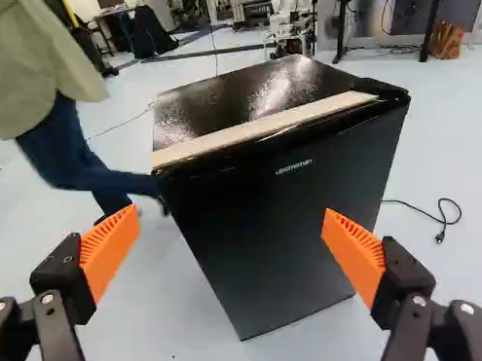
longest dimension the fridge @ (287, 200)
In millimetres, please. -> 865
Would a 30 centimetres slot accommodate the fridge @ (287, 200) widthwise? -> no
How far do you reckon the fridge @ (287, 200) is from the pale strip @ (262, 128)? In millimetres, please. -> 155
